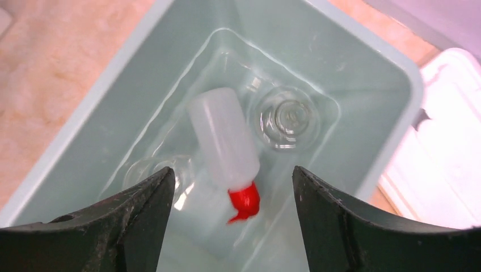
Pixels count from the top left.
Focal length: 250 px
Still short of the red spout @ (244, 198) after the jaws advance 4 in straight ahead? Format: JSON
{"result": false}
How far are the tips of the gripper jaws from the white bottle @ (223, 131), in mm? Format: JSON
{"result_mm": 129}
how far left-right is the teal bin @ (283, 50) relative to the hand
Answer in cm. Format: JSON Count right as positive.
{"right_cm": 5.1}
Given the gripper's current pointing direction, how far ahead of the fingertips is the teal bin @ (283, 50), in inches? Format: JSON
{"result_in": 6.5}
